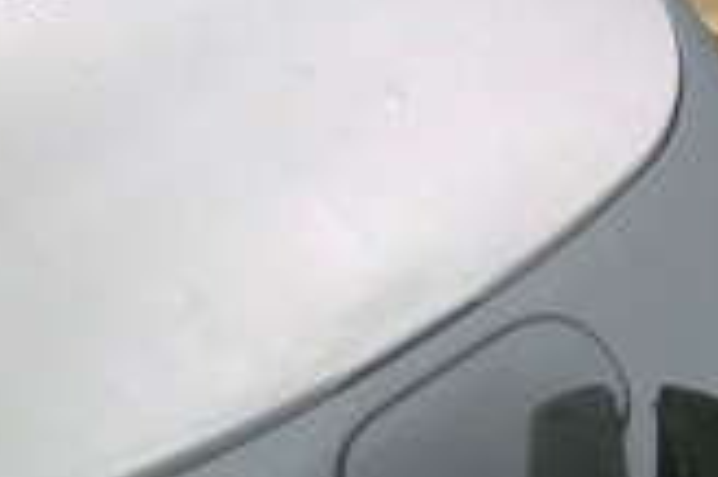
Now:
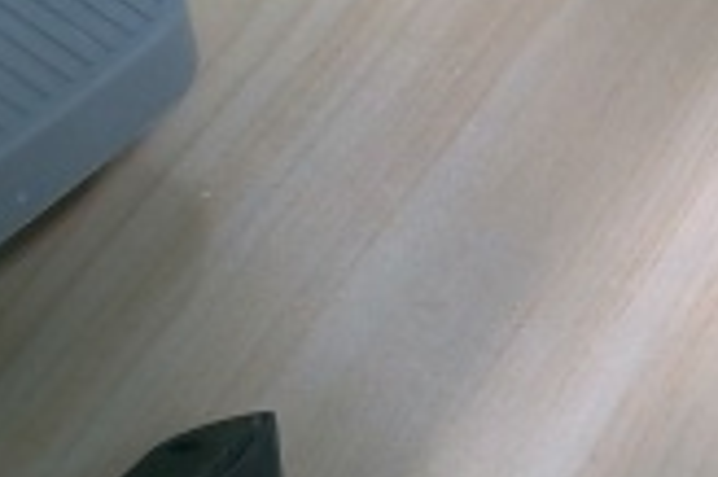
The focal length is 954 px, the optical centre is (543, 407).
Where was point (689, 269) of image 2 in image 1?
out of view
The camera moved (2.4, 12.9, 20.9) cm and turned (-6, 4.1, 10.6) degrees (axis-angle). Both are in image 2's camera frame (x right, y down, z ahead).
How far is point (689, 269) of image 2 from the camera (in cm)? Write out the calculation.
In image 1: out of view, so can't triangulate
Depth by eye ≈ 15.2 cm
